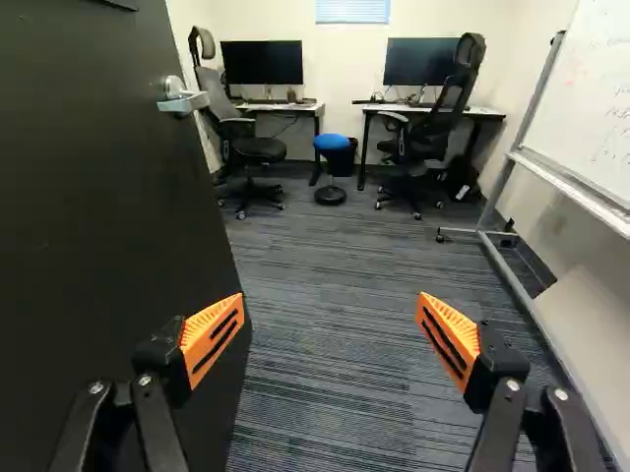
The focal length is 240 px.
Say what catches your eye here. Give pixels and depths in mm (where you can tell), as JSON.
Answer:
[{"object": "door", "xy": [107, 227], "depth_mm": 338}, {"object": "blue-topped stool", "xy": [332, 142], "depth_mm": 1897}, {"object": "whiteboard", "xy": [597, 98]}]

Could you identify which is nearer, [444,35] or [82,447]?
[82,447]

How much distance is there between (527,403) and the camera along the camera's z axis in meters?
0.097

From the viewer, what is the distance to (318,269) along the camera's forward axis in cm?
153.2

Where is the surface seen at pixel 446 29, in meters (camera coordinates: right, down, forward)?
(1.151, -2.036, 2.159)

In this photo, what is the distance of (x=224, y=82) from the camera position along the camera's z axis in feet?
8.300

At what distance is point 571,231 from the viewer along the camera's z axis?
126.6 cm

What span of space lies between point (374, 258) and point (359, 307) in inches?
17.90

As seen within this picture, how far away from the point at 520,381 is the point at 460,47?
2071 mm

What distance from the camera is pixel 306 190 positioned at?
2.542 m

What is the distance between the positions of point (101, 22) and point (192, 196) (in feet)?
1.128

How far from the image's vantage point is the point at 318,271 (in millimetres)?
1517

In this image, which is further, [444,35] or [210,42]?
[444,35]

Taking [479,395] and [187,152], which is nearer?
[479,395]

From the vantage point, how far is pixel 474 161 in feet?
8.146

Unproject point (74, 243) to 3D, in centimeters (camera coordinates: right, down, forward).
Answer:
(-31.3, -0.3, 28.6)

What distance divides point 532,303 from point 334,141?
1.678 metres

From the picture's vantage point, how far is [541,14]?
1.630 meters
